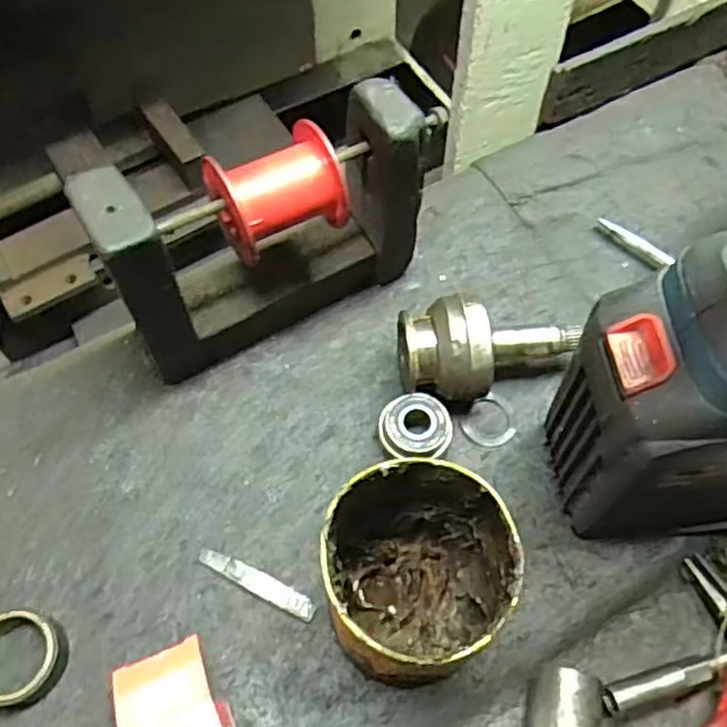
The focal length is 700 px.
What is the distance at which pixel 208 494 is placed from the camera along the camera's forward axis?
383 mm

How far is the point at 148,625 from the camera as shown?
0.350m

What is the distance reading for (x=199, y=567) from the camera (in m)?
0.364

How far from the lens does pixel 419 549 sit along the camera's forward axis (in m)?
0.344

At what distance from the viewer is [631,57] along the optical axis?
1.622 ft

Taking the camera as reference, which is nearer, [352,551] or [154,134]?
[352,551]

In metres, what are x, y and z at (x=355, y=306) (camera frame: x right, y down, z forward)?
(-0.005, -0.035, 0.439)

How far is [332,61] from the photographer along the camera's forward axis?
0.883m

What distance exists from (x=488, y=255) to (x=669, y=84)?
0.226 m

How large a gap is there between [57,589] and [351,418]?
0.177 m

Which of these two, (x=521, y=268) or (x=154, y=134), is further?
(x=154, y=134)

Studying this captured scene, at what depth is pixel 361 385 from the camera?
41.5cm

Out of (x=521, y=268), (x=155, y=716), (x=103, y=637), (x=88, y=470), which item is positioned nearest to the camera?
(x=155, y=716)

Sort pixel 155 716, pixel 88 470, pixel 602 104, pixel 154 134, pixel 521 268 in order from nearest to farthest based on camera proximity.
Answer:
pixel 155 716 < pixel 88 470 < pixel 521 268 < pixel 602 104 < pixel 154 134

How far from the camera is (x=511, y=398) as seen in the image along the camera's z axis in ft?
1.347

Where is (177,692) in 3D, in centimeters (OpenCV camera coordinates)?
(-8.0, 14.2, 30.3)

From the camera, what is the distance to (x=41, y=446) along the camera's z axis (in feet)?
1.295

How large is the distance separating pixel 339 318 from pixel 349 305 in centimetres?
1.1

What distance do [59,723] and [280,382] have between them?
20.2 centimetres

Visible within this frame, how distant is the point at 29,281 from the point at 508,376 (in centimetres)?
44.4

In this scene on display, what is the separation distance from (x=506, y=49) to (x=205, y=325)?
39.5 centimetres

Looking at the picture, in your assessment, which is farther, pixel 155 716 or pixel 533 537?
pixel 533 537

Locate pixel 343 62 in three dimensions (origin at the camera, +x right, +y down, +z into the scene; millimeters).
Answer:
(-25, -382, 890)
